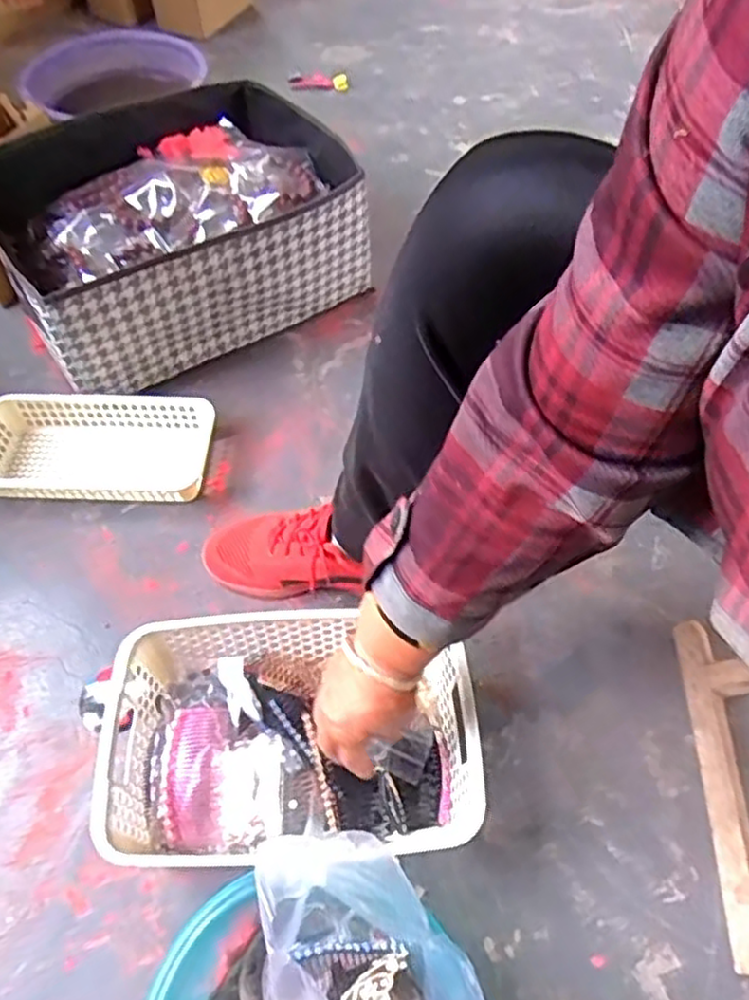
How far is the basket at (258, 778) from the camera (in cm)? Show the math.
Opposite edges: (95, 755), (479, 727)
True span ≈ 33.2 cm
Span in pixels = √((479 - 95)² + (755 - 727)²) = 385 px
Focal length ≈ 700 px
Distance = focal length · true span / span in pixels = 700 · 33.2 / 385 = 60.4 cm
